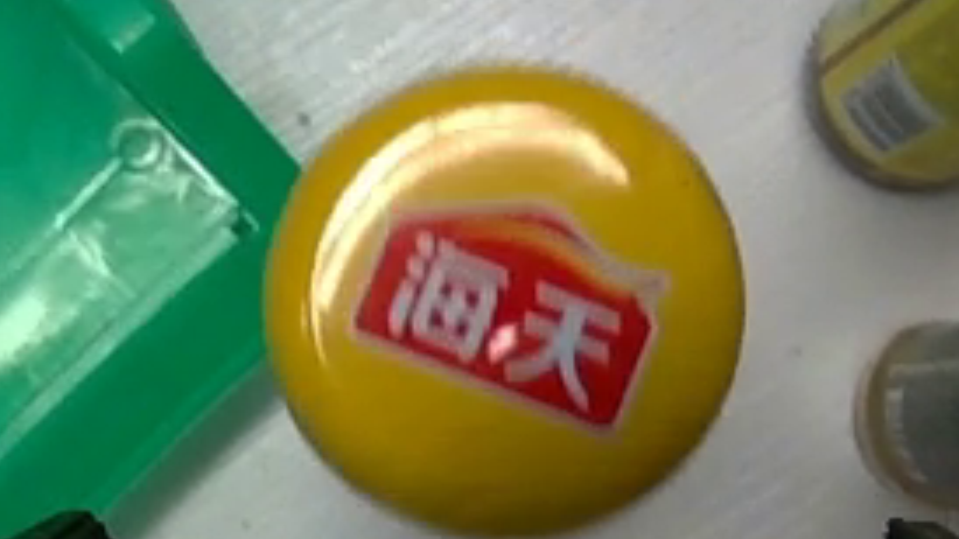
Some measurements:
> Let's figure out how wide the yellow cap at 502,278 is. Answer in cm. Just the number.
3.2
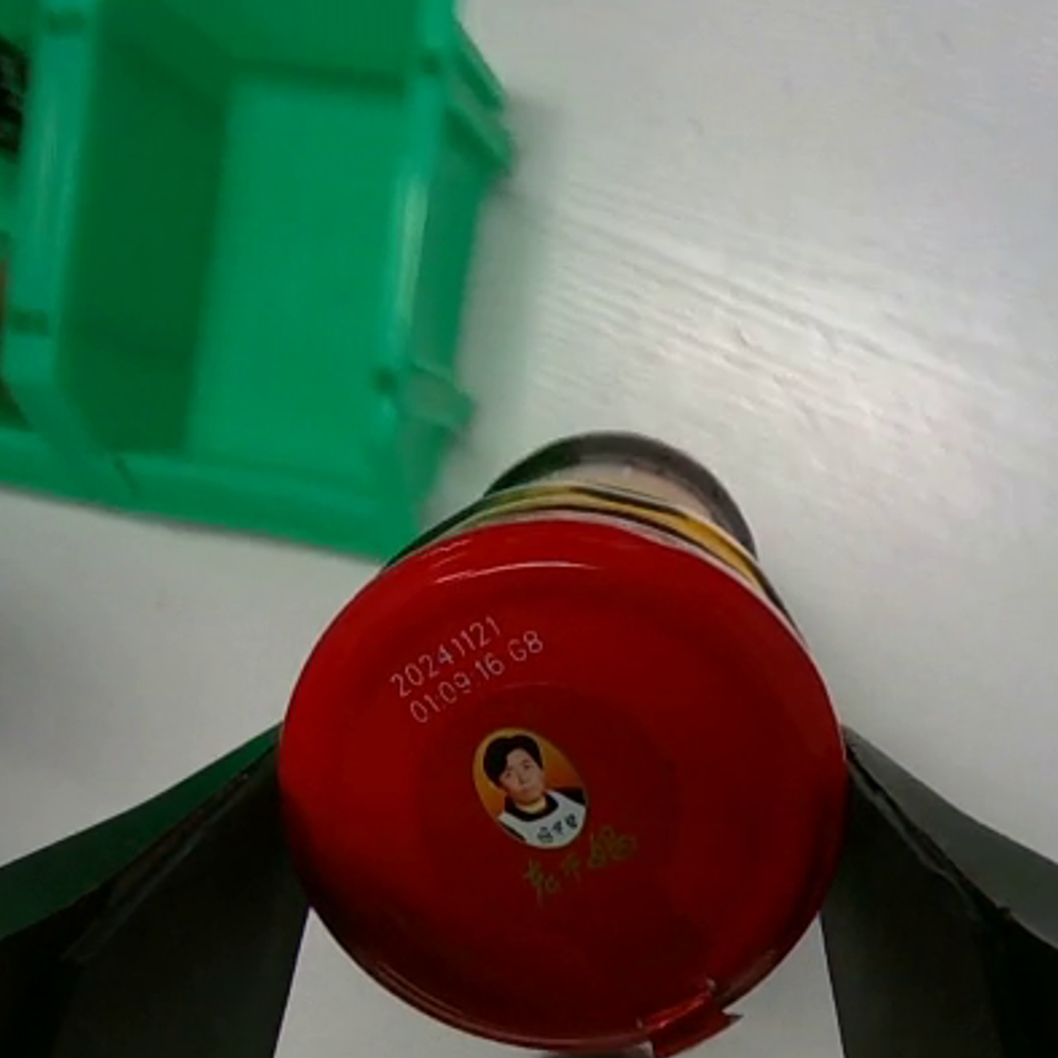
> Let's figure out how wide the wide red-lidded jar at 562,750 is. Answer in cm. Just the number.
6.4
